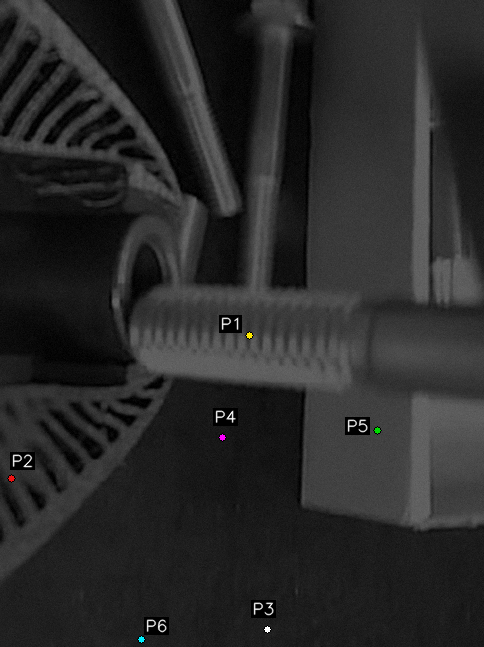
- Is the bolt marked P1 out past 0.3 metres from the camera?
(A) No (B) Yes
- (A) No
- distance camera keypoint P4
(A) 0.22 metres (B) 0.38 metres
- (A) 0.22 metres
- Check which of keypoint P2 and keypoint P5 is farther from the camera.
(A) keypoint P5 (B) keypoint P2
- (A) keypoint P5
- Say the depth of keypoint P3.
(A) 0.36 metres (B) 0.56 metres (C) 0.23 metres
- (C) 0.23 metres
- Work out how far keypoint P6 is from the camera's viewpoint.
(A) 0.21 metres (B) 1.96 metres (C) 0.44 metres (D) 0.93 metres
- (A) 0.21 metres
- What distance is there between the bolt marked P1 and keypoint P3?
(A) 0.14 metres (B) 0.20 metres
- (A) 0.14 metres
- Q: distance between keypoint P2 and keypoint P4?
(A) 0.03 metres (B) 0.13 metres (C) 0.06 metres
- (B) 0.13 metres
